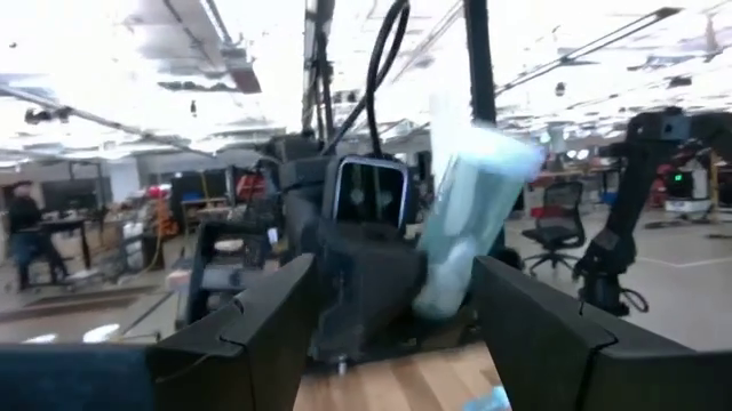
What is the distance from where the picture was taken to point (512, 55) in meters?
4.83

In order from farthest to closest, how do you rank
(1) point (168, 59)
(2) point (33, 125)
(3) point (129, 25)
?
(2) point (33, 125) > (1) point (168, 59) > (3) point (129, 25)

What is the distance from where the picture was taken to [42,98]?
15.101 feet

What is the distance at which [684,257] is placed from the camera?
3.87 metres

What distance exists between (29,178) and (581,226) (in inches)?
266.71

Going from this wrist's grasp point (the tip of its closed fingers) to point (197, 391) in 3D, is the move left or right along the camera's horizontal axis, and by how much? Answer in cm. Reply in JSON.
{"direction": "left", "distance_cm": 3.0}

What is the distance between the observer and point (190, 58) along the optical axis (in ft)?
14.45

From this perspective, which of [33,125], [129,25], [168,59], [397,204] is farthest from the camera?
[33,125]

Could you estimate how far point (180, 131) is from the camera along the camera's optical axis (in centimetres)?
522.6

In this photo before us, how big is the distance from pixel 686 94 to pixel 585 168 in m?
1.64

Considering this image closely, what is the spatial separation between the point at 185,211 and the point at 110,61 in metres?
2.06

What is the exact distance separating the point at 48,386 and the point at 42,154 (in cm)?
652.9

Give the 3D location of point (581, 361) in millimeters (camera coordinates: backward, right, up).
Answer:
(-62, 36, -26)

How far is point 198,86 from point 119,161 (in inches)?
60.49

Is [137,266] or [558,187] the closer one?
[558,187]

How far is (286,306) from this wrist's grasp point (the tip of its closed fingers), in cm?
4.4

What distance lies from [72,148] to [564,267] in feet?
20.58

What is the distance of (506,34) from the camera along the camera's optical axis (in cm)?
441.0

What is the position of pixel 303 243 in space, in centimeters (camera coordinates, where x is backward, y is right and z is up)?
(-19.0, -3.3, -1.8)

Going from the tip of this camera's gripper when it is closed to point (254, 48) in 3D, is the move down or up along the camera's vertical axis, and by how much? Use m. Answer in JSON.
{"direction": "up", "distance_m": 1.871}

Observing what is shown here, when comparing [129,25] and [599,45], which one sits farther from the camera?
[599,45]

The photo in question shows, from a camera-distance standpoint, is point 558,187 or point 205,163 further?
point 205,163

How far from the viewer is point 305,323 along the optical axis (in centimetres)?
8.9

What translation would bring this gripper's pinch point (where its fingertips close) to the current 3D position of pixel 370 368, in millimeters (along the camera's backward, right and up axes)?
(-529, -7, -257)

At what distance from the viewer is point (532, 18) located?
4157 millimetres

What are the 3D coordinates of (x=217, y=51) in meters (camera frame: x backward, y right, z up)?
(-4.337, -1.774, 1.850)

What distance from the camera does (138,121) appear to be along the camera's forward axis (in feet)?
16.82
